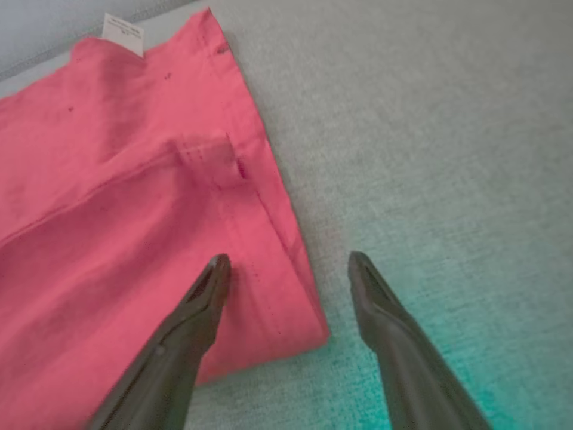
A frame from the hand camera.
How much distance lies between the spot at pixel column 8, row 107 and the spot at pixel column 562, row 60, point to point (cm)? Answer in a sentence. The vector from the spot at pixel column 8, row 107 to the spot at pixel column 562, row 60 has a length of 33.7 cm.
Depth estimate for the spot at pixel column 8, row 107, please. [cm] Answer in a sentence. The range from the camera to the spot at pixel column 8, row 107 is 20.2 cm.
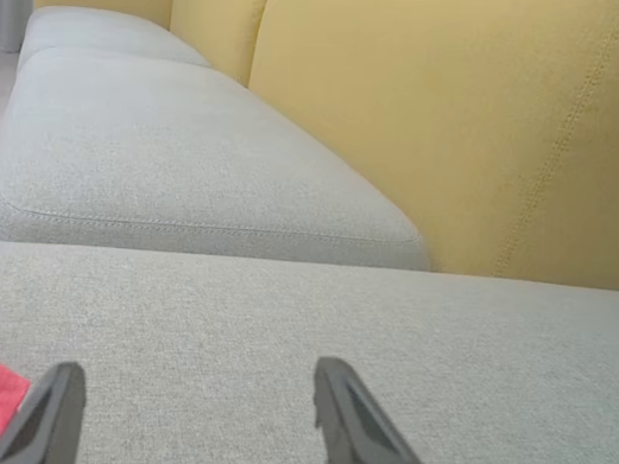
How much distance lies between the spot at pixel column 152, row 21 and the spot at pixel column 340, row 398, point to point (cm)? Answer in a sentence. The vector from the spot at pixel column 152, row 21 to the spot at pixel column 340, row 398 has a length of 287.3 cm.
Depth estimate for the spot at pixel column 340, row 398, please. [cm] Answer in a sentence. The range from the camera to the spot at pixel column 340, row 398 is 9.4 cm.
